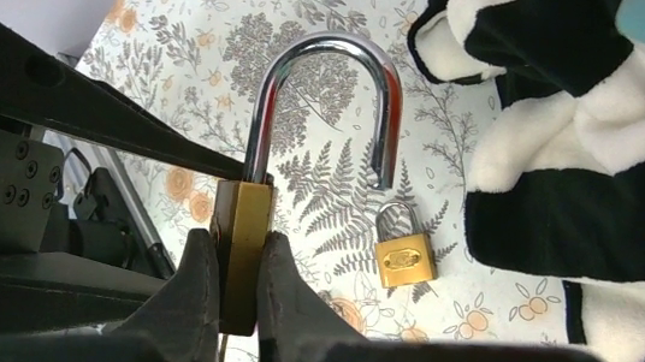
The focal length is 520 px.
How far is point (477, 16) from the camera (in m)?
0.248
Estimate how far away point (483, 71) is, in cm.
30.6
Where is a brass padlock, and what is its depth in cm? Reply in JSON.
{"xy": [404, 262], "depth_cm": 34.6}
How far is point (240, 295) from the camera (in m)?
0.108
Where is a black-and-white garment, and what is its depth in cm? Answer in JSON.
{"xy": [607, 206], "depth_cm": 22.8}
